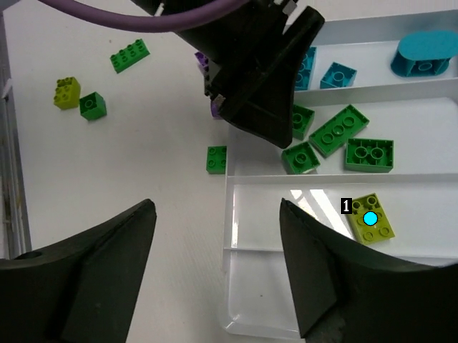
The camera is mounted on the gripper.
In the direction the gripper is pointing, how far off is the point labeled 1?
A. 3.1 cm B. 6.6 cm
B.
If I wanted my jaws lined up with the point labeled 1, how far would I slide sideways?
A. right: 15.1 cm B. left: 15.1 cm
A.
